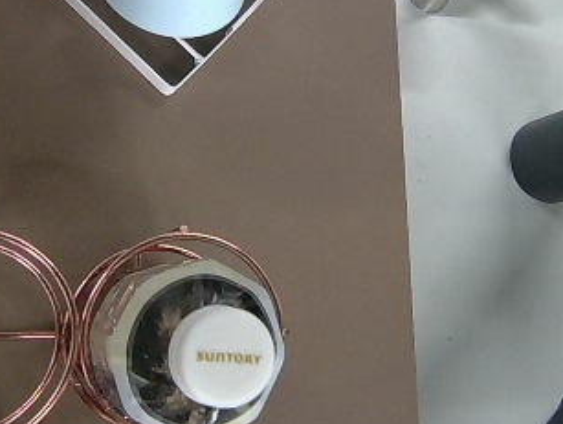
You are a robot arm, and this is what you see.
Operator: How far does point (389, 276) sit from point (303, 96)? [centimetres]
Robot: 12.3 centimetres
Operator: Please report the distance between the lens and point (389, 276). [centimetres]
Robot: 53.0 centimetres
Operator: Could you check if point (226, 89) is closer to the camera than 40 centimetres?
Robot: no
